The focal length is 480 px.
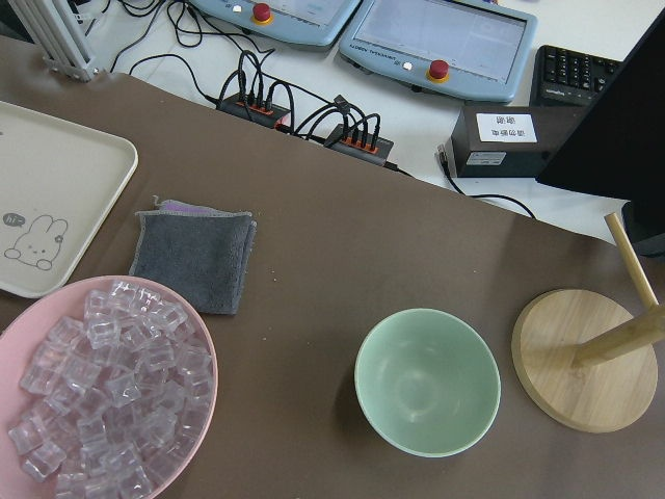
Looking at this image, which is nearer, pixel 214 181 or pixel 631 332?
pixel 631 332

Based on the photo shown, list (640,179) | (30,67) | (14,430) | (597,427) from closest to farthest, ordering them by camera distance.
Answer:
(14,430), (597,427), (640,179), (30,67)

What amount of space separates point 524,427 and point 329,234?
0.951ft

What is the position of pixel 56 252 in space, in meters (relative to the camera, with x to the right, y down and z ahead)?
(-0.315, 0.005, 0.545)

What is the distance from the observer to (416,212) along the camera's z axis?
1.910 feet

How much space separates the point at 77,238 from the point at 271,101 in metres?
0.361

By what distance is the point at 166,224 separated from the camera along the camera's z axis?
0.553m

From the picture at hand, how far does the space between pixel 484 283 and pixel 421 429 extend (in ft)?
0.601

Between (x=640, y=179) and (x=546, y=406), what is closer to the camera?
(x=546, y=406)

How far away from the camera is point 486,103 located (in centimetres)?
76.5

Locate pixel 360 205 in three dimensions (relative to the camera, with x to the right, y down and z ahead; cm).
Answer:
(3.2, -5.2, 58.4)

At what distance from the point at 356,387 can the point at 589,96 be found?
0.629 meters

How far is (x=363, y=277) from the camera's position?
54.5cm

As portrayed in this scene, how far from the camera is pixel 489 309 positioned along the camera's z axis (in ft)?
1.749

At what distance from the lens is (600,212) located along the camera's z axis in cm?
70.9

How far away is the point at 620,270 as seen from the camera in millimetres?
556

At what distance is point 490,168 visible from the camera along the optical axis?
706mm

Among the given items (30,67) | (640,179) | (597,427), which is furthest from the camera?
(30,67)

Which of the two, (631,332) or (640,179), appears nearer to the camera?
(631,332)

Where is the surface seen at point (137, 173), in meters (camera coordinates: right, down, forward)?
(-0.242, -0.092, 0.593)

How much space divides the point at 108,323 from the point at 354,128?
0.407 meters

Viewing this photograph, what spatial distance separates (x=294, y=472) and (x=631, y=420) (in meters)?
0.338

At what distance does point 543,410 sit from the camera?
487 millimetres
